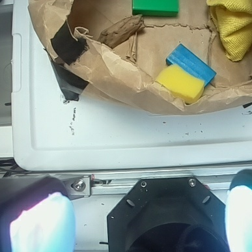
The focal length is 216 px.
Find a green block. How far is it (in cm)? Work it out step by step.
Location: (155, 3)
Endpoints: (132, 2), (178, 3)
Apparent size = √((178 - 132)² + (3 - 2)²) = 46 px
True size ≈ 6.1 cm
Distance = focal length · true size / apparent size = 216 · 6.1 / 46 = 28.6 cm
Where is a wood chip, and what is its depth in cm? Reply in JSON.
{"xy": [120, 30], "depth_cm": 27.4}
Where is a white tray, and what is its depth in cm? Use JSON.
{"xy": [157, 141], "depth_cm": 28.2}
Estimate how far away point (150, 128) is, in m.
0.283
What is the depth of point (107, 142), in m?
0.283
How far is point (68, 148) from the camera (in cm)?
28.4
